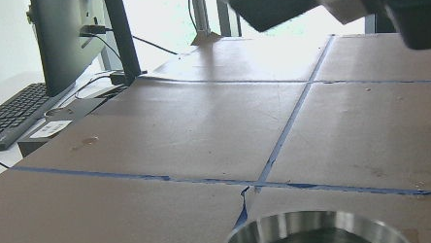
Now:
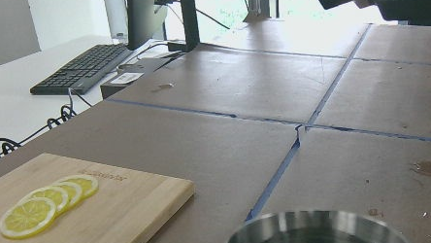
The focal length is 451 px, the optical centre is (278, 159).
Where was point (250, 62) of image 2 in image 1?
[195, 97]
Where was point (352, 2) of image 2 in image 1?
moved
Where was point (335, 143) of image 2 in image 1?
[293, 209]
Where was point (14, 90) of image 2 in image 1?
out of view
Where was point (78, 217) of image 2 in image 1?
out of view
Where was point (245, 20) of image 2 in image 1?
[193, 43]
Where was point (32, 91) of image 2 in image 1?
out of view
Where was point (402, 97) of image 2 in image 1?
[373, 131]
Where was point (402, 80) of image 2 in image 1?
[372, 106]
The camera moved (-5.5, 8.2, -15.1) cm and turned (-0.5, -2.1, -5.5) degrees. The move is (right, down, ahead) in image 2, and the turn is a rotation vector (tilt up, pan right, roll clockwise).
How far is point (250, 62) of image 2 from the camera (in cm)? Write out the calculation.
In image 1: (195, 97)
Lens distortion: small
Corrected for the turn = (195, 97) rotated by (0.5, 2.1, 5.5) degrees = (218, 87)
Parallax in x = 218 - 250 = -32 px
Pixels from centre = 218 - 278 = -60 px
Depth = (focal length * move right - pixels from centre * move ahead) / parallax = (451 * (-5.5) - (-60) * (-15.1)) / (-32) = (-2480.5 - 906) / (-32) = -3386.5 / (-32) = 105.8 cm
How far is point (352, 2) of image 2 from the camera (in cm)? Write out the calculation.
In image 1: it moved, so can't triangulate
Depth ≈ 35.2 cm
